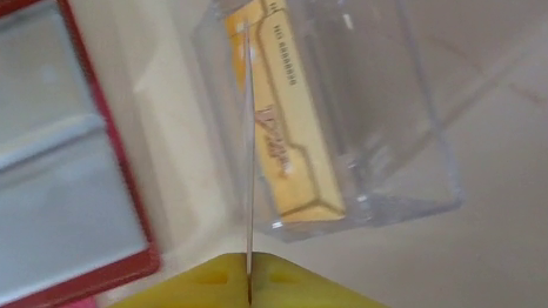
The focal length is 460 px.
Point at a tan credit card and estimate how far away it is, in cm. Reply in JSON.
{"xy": [291, 147], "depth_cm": 19.0}
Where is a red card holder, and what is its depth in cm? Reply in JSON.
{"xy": [12, 125], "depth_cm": 22.9}
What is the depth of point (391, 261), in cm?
22.0
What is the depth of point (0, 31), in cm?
23.3
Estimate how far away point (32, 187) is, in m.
0.228
